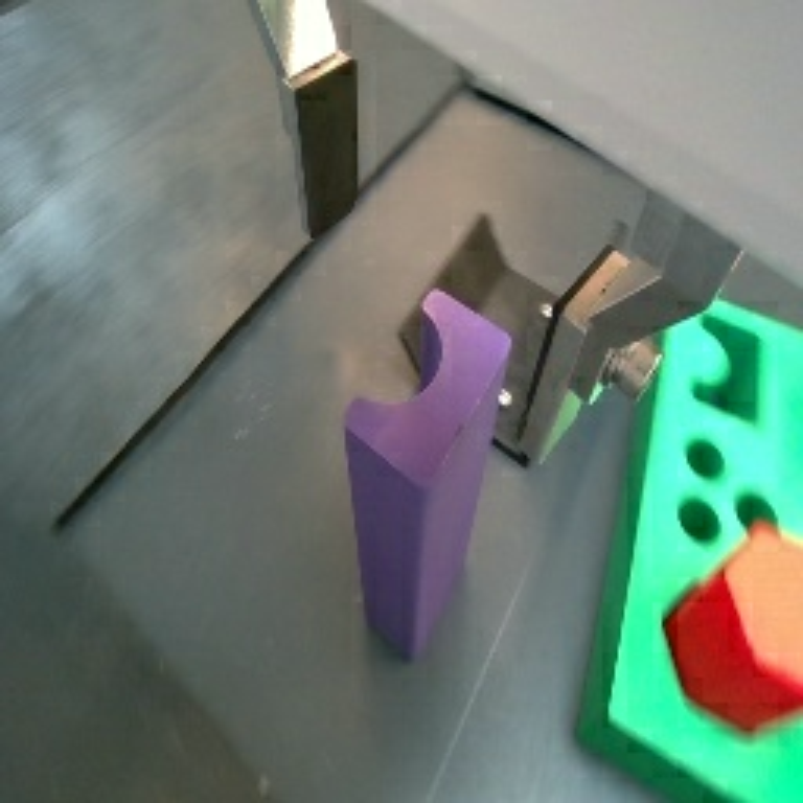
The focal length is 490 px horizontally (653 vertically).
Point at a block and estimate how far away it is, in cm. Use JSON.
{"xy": [415, 465], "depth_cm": 15.7}
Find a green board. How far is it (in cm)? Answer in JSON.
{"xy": [716, 443], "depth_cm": 27.8}
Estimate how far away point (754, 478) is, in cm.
26.8
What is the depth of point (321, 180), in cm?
15.1
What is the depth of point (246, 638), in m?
0.28
